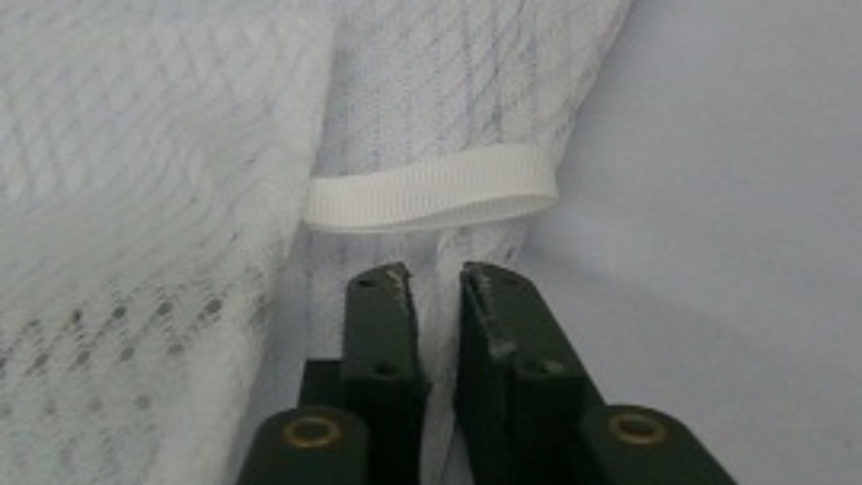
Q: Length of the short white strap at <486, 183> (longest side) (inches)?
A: About 1.5in.
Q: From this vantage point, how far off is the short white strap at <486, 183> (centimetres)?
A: I'd estimate 10.4cm.
